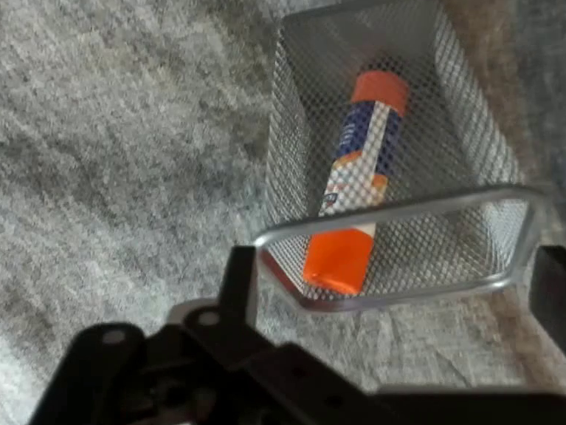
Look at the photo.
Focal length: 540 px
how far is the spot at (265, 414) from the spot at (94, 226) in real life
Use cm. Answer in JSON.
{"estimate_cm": 23.3}
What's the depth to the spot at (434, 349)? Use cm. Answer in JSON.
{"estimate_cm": 31.6}
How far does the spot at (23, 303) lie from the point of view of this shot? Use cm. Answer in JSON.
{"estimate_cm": 32.8}
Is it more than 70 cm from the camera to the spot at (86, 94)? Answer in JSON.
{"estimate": false}
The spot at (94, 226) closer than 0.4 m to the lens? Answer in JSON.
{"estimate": true}
